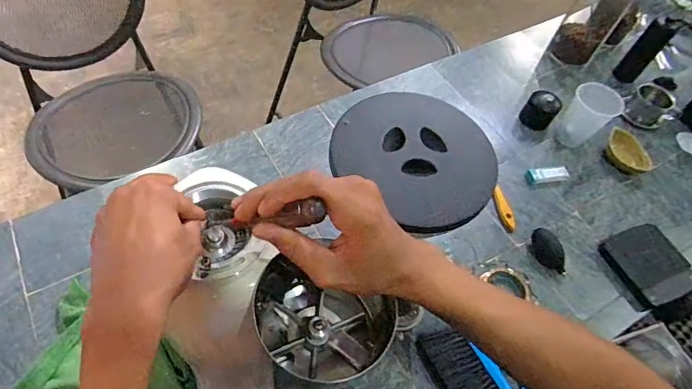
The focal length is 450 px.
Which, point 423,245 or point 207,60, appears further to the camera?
point 207,60

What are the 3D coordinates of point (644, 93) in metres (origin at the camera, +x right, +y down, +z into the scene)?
(0.655, -0.225, 1.032)

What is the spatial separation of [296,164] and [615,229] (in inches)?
23.75

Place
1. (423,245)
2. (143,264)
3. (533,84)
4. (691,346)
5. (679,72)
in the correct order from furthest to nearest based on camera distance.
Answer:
(691,346), (679,72), (533,84), (423,245), (143,264)

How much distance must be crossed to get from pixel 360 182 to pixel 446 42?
1270mm

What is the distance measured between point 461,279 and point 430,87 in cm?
72.0

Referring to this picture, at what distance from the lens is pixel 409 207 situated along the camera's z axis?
553mm

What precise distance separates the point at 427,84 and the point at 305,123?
1.032 feet

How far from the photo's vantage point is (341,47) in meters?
1.794

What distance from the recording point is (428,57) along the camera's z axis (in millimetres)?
1761

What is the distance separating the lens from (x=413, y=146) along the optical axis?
1.873 feet

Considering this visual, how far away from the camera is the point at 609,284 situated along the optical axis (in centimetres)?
80.4

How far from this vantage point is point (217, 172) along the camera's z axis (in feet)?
1.445

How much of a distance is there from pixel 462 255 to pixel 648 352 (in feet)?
2.298

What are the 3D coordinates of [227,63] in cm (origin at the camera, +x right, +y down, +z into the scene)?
(-65.4, -72.3, 237.5)

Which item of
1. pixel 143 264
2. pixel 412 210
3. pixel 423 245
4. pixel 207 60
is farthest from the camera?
pixel 207 60

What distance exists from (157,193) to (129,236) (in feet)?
0.134

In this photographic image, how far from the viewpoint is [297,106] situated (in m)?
2.468

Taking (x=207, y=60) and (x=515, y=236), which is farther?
(x=207, y=60)

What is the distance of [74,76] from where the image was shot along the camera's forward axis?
244.9 cm

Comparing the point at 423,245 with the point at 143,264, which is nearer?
the point at 143,264

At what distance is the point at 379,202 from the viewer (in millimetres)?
329

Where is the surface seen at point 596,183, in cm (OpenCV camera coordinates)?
(48.8, -2.4, 91.9)
